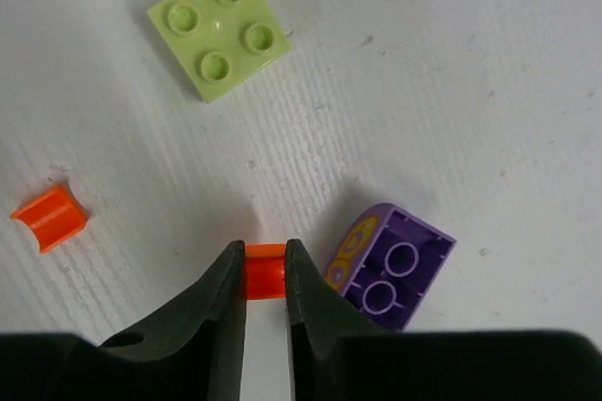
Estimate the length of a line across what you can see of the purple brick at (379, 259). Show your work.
Actual size ≈ 3.5 cm
Opposite edges: (344, 239), (427, 288)
Apparent size = √((427 - 344)² + (288 - 239)²) = 96 px
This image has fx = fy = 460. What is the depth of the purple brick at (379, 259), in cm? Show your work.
Depth = focal length × actual size / apparent size = 460 × 3.5 / 96 = 16.8 cm
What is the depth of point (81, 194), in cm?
15.3
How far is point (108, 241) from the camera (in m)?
0.159
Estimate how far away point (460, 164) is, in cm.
18.7
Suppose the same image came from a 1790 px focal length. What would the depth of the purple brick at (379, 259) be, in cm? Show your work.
Depth = focal length × actual size / apparent size = 1790 × 3.5 / 96 = 65.3 cm
